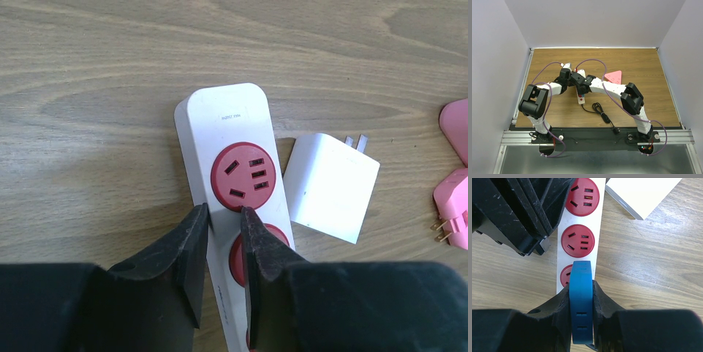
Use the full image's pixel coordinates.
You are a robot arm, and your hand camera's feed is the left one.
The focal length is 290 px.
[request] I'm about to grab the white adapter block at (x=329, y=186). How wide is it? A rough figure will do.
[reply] 58mm
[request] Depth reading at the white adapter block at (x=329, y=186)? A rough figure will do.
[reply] 171mm
